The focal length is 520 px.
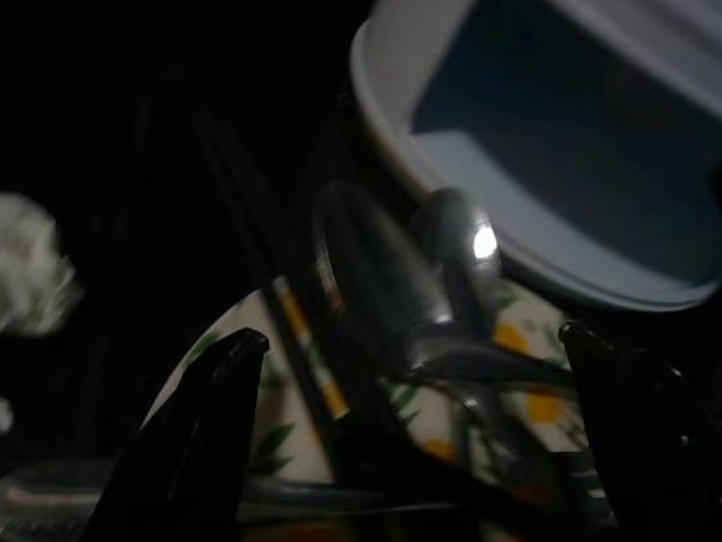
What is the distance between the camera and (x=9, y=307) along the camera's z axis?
0.150 m

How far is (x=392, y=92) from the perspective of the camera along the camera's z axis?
0.768 ft

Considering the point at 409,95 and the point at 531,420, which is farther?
the point at 409,95

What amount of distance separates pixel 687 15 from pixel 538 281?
0.367 feet

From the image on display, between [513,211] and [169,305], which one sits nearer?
[169,305]

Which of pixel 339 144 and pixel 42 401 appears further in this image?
pixel 339 144

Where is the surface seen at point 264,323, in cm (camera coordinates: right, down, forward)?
(-3.2, 1.7, 17.1)

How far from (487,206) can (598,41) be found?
0.285 feet

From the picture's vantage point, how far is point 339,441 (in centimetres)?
15.1

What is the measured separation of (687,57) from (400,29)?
0.396 feet

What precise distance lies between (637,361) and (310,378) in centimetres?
10.1

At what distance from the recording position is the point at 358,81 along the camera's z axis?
0.833ft

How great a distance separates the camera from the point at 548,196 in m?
0.240

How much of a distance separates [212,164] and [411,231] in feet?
0.286

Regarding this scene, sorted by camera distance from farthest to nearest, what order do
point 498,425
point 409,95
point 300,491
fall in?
1. point 409,95
2. point 498,425
3. point 300,491

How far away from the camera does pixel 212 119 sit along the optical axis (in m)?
0.228

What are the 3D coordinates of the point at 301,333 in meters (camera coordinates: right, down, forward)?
(-0.020, 0.021, 0.171)

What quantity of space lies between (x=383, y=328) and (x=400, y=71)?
0.122 m

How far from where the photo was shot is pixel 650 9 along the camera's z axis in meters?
0.144

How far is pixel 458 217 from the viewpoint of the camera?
0.200 meters

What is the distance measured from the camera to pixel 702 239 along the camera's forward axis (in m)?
0.275

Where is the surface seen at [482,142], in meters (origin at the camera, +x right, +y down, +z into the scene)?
(0.058, -0.061, 0.244)

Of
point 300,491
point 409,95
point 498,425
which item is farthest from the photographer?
point 409,95
